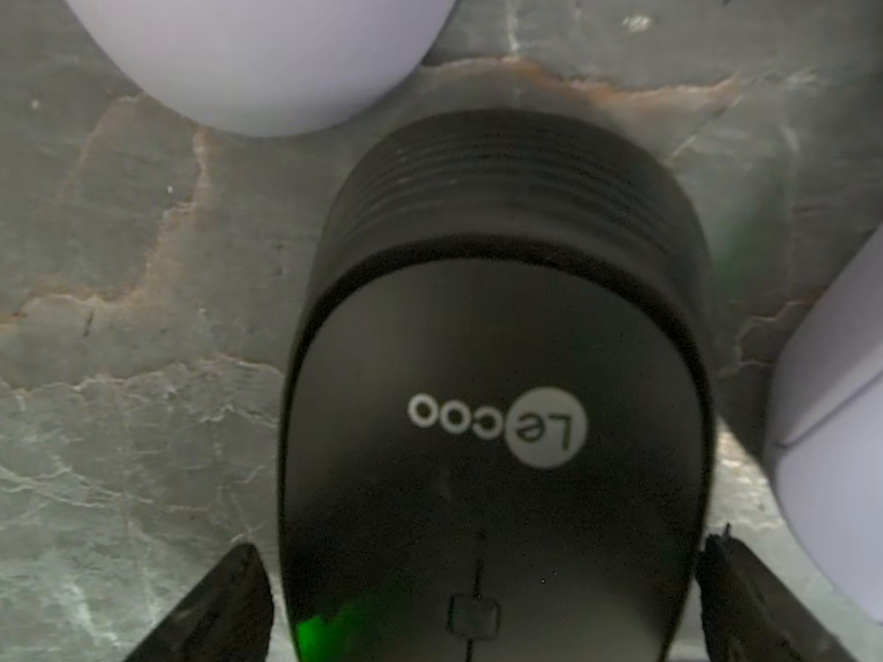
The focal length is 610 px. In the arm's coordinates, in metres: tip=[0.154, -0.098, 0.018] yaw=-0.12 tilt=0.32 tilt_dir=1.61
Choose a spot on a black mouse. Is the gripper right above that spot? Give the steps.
Black mouse: at (492, 384)
Where the gripper would land: (486, 589)
Offset right in the image ≈ 0.001 m
Offset up in the image ≈ 0.038 m
Image right, in the arm's axes = (cos(yaw), sin(yaw)) = (cos(-0.12), sin(-0.12)) = (0.993, -0.120)
Image up, in the arm's axes = (-sin(yaw), cos(yaw)) = (0.120, 0.993)
Move = offset right · image right + offset up · image up = 0.001 · (0.993, -0.120) + 0.038 · (0.120, 0.993) = (0.006, 0.038) m
New position = tip + move = (0.154, -0.098) + (0.006, 0.038) = (0.160, -0.060) m
Length of the move = √(0.006² + 0.038²) = 0.038 m
Lined up (within 0.02 m)? 0.038 ≥ 0.02, so no
